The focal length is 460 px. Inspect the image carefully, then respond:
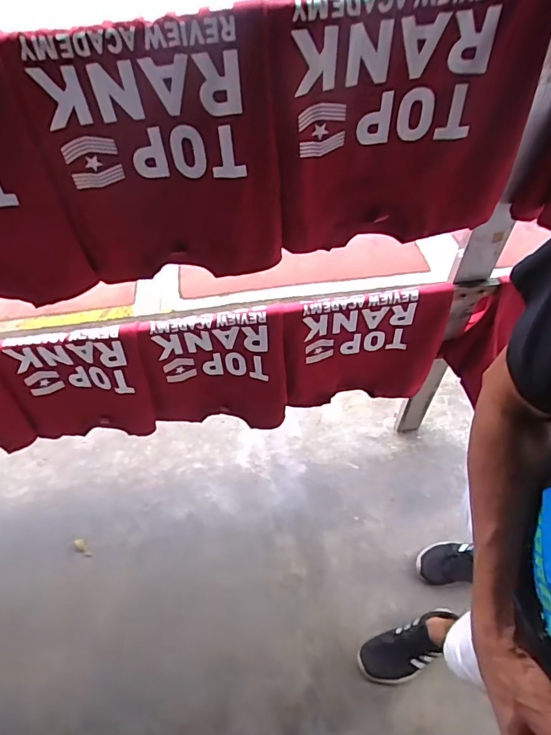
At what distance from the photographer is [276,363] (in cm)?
100.2

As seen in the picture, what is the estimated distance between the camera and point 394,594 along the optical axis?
1301 millimetres

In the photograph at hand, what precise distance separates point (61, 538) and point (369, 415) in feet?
3.42

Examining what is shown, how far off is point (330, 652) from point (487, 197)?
1140 mm

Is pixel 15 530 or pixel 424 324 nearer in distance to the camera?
pixel 424 324

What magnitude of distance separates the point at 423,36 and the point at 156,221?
41.0 cm

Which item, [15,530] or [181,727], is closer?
[181,727]

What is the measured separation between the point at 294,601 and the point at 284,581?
0.182 ft

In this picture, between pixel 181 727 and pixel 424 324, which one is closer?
pixel 424 324

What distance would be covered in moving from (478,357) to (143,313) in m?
1.38

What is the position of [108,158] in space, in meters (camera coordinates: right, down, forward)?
(-0.217, -0.272, 0.586)

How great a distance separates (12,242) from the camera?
0.63 m

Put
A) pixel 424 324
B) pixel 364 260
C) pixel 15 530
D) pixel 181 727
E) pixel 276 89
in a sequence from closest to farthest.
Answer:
pixel 276 89 → pixel 424 324 → pixel 181 727 → pixel 15 530 → pixel 364 260

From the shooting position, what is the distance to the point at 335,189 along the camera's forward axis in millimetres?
657

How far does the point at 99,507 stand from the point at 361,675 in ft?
2.88

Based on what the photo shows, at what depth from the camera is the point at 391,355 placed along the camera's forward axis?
1083 millimetres

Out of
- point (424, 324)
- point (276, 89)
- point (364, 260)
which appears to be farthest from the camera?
point (364, 260)

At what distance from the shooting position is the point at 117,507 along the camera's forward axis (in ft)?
4.71

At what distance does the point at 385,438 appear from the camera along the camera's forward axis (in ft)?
5.12

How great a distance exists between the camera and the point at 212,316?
3.016 ft

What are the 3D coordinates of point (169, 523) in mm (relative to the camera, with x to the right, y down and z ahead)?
(-315, 464, 1377)

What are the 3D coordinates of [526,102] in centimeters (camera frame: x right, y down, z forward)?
(34.4, -36.4, 62.8)

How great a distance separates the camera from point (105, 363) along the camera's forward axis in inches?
37.56
